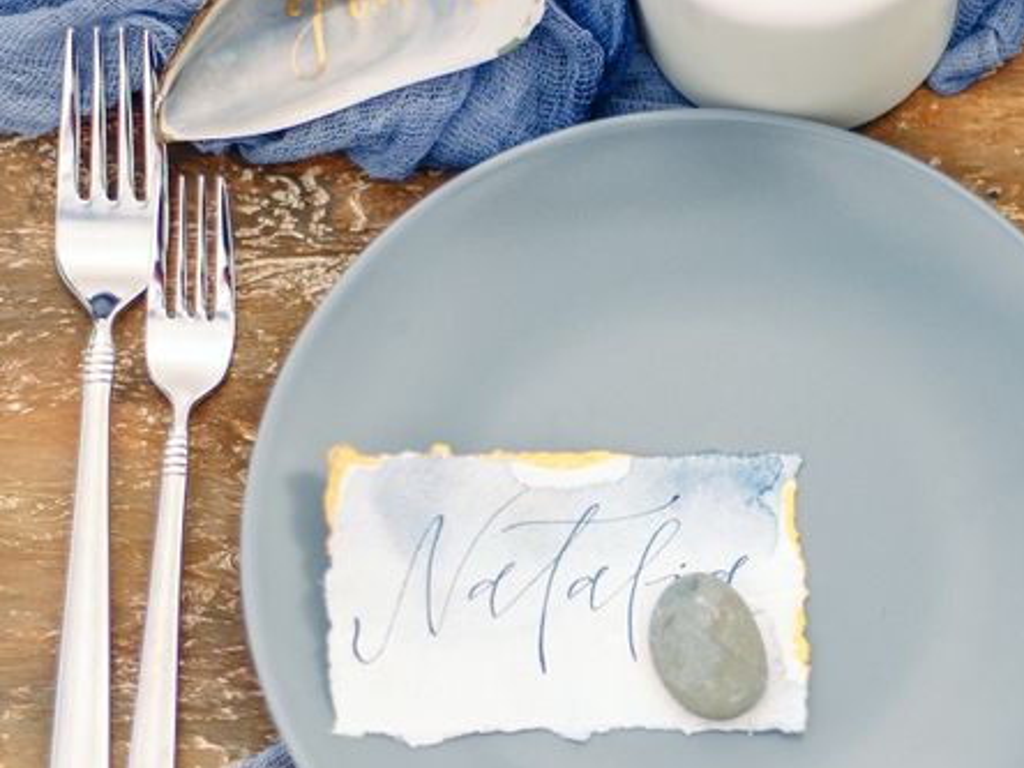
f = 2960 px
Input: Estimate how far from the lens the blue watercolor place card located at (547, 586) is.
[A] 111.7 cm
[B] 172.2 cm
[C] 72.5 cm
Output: C
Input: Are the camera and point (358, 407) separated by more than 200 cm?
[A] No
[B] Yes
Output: A
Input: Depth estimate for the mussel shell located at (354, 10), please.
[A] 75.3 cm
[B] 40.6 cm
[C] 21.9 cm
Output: A
